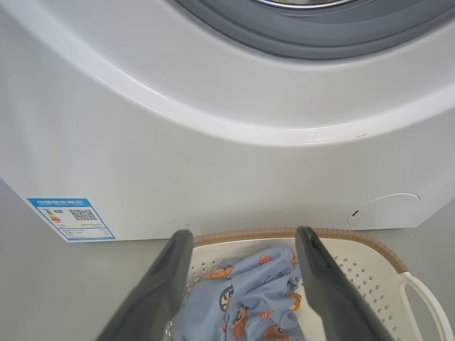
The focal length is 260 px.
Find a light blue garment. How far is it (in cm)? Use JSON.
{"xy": [234, 315], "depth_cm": 27.1}
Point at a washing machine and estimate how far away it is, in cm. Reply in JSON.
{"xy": [164, 115], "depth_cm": 20.4}
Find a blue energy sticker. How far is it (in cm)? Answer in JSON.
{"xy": [70, 214], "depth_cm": 28.9}
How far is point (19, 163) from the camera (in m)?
0.217
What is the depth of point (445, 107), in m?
0.234
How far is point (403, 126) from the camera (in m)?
0.248
